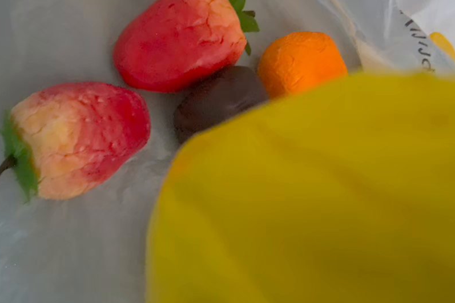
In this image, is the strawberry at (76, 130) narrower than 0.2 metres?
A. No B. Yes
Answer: B
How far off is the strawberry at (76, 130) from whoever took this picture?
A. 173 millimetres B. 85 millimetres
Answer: A
